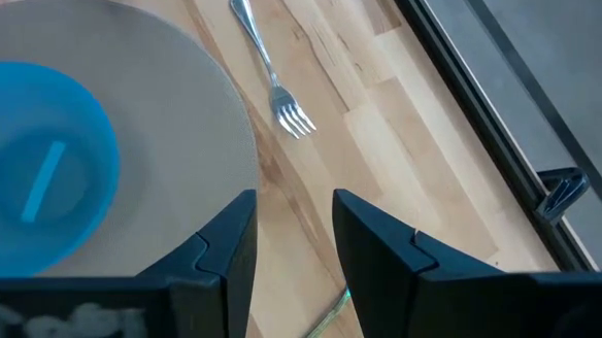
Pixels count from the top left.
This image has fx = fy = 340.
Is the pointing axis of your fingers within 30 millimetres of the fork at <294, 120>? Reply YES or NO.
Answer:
NO.
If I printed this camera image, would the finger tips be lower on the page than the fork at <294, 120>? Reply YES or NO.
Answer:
YES.
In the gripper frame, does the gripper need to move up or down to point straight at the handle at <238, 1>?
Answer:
Up.
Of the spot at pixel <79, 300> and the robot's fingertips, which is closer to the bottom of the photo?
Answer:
The spot at pixel <79, 300>.
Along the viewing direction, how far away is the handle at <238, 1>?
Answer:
385 millimetres.
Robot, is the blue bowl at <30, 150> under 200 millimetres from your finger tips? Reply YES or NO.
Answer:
NO.
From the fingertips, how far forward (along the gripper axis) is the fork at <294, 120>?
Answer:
253 millimetres.
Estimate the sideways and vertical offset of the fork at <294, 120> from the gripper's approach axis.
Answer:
16 millimetres right / 41 millimetres down.
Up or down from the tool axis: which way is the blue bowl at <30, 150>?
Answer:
Down.
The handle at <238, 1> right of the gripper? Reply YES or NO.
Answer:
NO.
